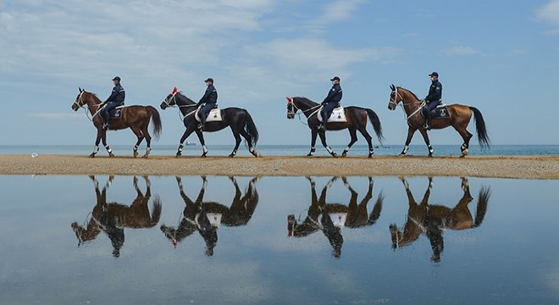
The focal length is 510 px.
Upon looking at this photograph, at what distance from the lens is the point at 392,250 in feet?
22.1

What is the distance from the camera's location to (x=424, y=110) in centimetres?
2180

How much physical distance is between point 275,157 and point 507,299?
19725 millimetres

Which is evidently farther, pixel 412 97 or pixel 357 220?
pixel 412 97

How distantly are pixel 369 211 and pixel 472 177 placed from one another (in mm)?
9747

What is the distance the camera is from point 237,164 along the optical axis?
2017 cm

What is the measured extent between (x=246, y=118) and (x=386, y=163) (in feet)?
21.0

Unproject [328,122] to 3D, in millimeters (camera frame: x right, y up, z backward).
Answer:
(2097, 1295, -22000)

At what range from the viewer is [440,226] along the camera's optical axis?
27.6ft

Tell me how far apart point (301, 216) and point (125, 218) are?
3180 mm

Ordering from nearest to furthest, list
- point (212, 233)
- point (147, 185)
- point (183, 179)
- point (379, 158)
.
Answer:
point (212, 233), point (147, 185), point (183, 179), point (379, 158)

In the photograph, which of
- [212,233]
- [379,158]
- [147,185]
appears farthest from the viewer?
[379,158]

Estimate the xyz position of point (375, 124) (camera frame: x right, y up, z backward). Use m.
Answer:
(4.23, 1.25, -22.47)

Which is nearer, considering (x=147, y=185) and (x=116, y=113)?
(x=147, y=185)

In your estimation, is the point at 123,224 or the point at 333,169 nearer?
the point at 123,224

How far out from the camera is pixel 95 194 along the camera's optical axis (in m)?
12.7

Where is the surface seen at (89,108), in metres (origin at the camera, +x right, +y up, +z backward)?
(-8.58, 2.01, -23.05)

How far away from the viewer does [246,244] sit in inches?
279

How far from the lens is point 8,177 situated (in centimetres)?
1847

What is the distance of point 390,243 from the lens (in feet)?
23.4

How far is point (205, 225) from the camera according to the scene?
8477 millimetres

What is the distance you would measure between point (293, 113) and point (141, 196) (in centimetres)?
1177

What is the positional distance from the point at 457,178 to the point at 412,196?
6358mm
